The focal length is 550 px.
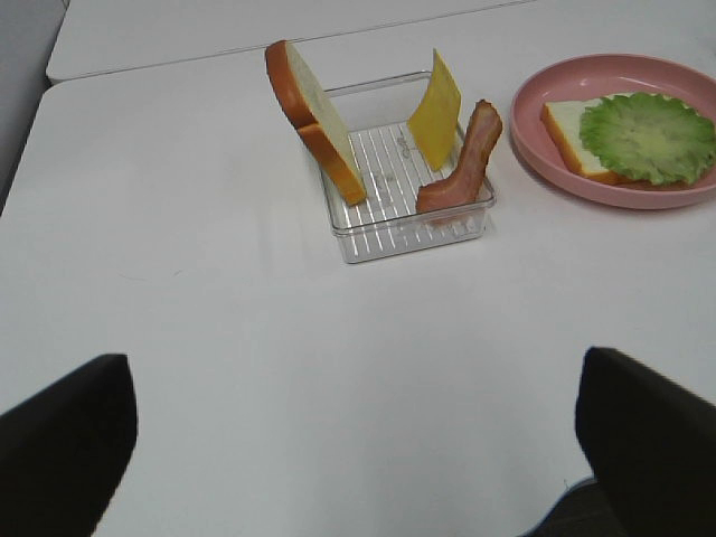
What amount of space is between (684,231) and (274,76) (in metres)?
0.353

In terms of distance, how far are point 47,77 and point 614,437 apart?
2.588 ft

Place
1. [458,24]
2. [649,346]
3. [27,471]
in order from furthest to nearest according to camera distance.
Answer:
1. [458,24]
2. [649,346]
3. [27,471]

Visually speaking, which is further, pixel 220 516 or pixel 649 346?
pixel 649 346

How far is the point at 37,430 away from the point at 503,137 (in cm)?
52.4

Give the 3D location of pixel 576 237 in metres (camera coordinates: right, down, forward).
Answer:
(0.184, -0.005, 0.462)

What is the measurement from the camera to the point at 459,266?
45.2 cm

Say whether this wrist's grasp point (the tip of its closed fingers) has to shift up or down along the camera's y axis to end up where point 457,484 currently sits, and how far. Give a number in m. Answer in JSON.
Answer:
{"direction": "down", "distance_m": 0.117}

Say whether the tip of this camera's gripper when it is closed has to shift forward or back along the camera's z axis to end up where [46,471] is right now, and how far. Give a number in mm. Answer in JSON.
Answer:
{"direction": "back", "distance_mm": 33}

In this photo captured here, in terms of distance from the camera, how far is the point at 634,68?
1.871 feet

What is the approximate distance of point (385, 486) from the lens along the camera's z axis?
346 mm

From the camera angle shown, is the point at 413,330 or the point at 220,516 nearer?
the point at 220,516

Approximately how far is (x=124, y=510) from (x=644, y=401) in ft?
1.143

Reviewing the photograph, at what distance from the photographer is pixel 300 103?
41.9 cm

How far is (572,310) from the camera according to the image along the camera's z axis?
1.369 ft

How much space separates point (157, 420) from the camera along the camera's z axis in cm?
38.7

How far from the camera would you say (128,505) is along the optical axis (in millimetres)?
352

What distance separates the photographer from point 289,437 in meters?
0.371

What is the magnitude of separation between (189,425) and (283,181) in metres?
0.244

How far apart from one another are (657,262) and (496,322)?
14.2 centimetres

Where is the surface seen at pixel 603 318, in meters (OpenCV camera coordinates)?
(0.183, 0.055, 0.411)

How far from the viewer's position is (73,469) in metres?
0.096

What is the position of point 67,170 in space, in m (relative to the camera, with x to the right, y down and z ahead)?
(-0.296, -0.075, 0.571)

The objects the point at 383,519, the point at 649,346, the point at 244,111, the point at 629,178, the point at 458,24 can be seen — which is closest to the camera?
the point at 383,519

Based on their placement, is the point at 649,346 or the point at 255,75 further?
the point at 255,75

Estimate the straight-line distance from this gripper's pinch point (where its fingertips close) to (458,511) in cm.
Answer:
25.6

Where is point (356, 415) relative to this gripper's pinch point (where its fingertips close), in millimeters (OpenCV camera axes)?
(0, 85, 256)
